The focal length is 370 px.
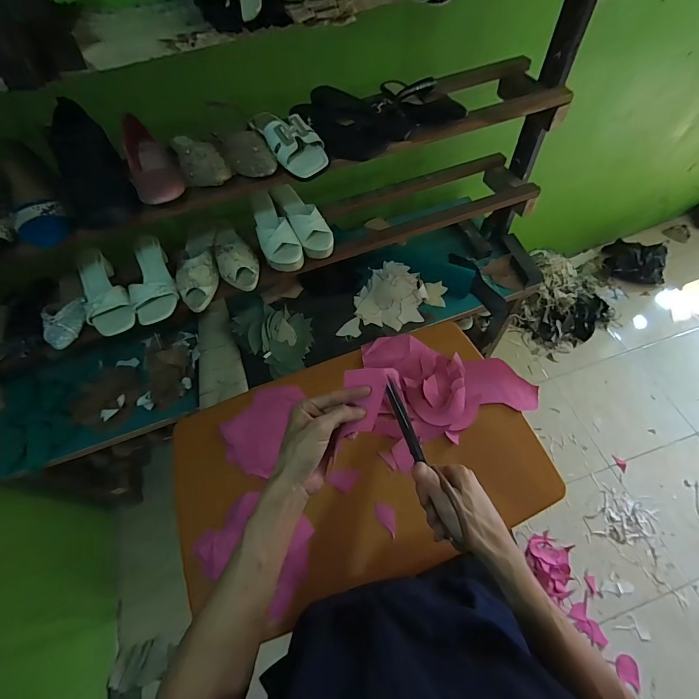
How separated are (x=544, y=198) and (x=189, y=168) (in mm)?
1730

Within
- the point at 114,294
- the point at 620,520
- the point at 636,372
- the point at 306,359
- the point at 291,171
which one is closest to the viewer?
the point at 291,171

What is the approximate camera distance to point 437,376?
84.6 centimetres

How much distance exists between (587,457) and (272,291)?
1.314 m

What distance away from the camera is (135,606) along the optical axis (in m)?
1.295

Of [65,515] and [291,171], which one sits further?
[65,515]

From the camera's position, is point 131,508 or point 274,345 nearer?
point 274,345

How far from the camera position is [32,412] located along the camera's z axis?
0.903 m

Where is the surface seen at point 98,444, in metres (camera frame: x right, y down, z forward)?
(-0.657, 0.248, 0.968)

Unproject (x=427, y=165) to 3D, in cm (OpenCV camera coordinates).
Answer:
(23.9, -56.6, 113.7)

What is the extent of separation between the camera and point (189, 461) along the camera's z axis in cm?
77.4

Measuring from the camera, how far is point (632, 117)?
1.374 m

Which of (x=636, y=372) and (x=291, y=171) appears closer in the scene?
(x=291, y=171)

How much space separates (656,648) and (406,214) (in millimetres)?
1608

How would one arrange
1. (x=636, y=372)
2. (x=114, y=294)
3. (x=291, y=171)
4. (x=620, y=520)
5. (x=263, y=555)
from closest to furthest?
(x=263, y=555) → (x=291, y=171) → (x=114, y=294) → (x=620, y=520) → (x=636, y=372)

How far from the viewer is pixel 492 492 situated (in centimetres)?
71.0

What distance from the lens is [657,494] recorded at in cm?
132.5

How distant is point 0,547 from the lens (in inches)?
34.55

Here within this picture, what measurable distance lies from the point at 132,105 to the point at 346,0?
48.8 cm

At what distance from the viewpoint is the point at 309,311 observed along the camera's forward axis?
1078 mm

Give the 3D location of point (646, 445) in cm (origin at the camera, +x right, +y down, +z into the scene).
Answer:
(112.8, 36.5, 140.4)

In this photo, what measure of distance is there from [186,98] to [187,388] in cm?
66.1

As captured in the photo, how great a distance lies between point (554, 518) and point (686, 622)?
0.437 m
